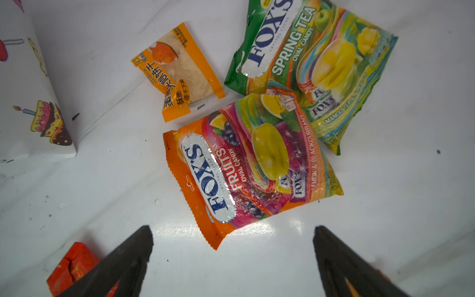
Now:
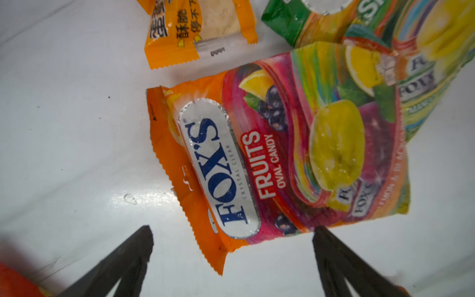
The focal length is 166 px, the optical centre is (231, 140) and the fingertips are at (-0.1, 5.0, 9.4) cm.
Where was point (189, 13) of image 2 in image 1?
[182, 92]
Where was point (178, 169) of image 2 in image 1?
[183, 177]
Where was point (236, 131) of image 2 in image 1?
[212, 149]
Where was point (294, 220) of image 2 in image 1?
[257, 204]
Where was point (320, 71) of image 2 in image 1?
[249, 110]
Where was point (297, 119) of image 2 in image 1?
[243, 138]
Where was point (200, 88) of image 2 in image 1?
[191, 128]
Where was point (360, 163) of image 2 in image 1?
[287, 159]
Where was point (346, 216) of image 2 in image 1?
[291, 197]
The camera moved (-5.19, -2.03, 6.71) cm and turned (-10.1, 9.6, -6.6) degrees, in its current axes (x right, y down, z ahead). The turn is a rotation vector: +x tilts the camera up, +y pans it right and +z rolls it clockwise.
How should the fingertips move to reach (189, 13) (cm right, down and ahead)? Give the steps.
In image 1: (182, 92)
Lens distortion: small
Corrected for the turn = (182, 92) rotated by (10.1, -9.6, 6.6) degrees = (153, 46)
Disparity in x = 153 - 189 = -36 px
Pixels from centre = 153 - 231 = -78 px
Depth = (focal length * move right - pixels from centre * move ahead) / disparity = (166 * (-5.19) - (-78) * 6.71) / (-36) = (-861.54 - (-523.38)) / (-36) = -338.16 / (-36) = 9.4 cm
Right of the camera ≈ -2.4 cm
Down from the camera ≈ -6.7 cm
Offset = (right, down, depth) - fingertips = (-2.4, -6.7, 9.4) - (-0.1, 5.0, 9.4) = (-2.3, -11.7, 0.0) cm
Between the fingers? no
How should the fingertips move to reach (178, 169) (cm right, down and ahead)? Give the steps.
In image 1: (183, 177)
Lens distortion: small
Corrected for the turn = (183, 177) rotated by (10.1, -9.6, 6.6) degrees = (150, 141)
Disparity in x = 150 - 178 = -28 px
Pixels from centre = 150 - 231 = -81 px
Depth = (focal length * move right - pixels from centre * move ahead) / disparity = (166 * (-5.19) - (-81) * 6.71) / (-28) = (-861.54 - (-543.51)) / (-28) = -318.03 / (-28) = 11.4 cm
Right of the camera = (x - centre x) * depth / focal length = (178 - 231) * 11.4 / 166 = -3.6 cm
Down from the camera = (y - centre y) * depth / focal length = (169 - 140) * 11.4 / 166 = 2.0 cm
Offset = (right, down, depth) - fingertips = (-3.6, 2.0, 11.4) - (-0.1, 5.0, 9.4) = (-3.5, -3.0, 2.0) cm
Between the fingers? no
